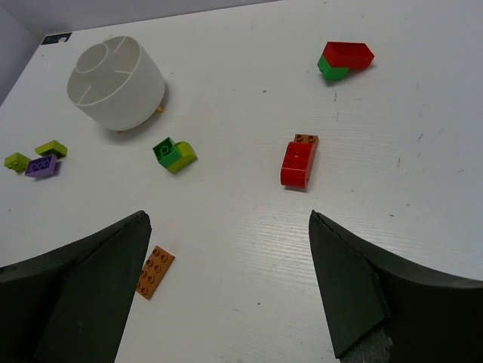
Q: After rotating the photo 90 degrees counterclockwise, is the green brick located at (167,154) higher or lower than the green lego located at (333,73)?
A: Lower.
Q: With the least rotation, the arm should get the red lego located at (352,56) off the edge of the image. Should the camera yaw left or right?
A: Left.
Q: Suppose the picture is rotated 180 degrees. Which side of the gripper would the green brick located at (167,154) then be on, left or right?
A: Right.
Q: Which way should the camera pan to push the red lego located at (352,56) out of the frame as quickly as possible: left or right?
A: Left.
